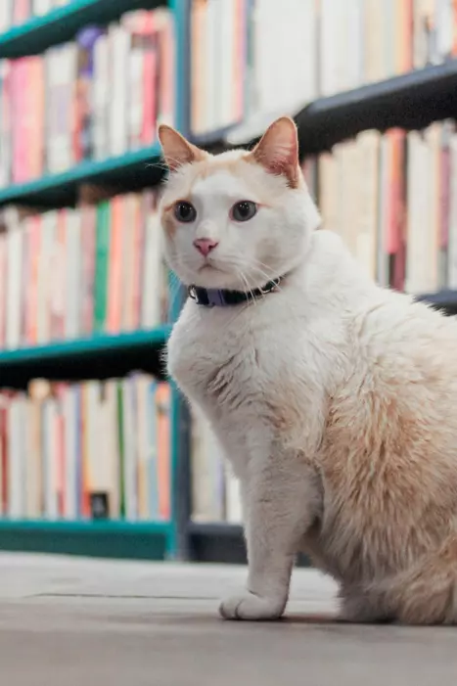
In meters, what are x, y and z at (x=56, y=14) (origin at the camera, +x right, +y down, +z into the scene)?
(-0.39, -0.75, 2.02)

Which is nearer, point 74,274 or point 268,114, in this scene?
point 268,114

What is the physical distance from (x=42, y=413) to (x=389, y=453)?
1.29 meters

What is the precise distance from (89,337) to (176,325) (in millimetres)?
938

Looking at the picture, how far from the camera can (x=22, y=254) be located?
207 centimetres

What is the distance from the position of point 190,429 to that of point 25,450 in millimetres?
482

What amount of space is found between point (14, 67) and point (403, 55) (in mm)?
1078

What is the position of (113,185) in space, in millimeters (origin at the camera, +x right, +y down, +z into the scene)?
(-263, -359, 2031)

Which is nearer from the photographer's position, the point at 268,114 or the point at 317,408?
the point at 317,408

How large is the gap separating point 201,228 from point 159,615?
15.7 inches

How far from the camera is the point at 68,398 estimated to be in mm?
1960

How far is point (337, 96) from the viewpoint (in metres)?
1.53

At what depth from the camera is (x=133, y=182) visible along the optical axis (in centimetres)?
202

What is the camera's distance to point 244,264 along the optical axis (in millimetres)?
921

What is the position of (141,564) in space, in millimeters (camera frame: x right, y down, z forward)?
(-164, 416, 1678)

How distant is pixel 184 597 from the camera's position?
1.12 meters

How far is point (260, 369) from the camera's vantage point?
0.89 m

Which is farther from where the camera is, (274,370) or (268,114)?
(268,114)

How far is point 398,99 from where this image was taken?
4.97ft

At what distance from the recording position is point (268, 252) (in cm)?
94

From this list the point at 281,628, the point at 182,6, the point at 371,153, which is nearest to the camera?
the point at 281,628

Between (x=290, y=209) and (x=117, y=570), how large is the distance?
0.83 meters

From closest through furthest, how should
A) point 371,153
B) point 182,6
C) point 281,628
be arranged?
point 281,628
point 371,153
point 182,6
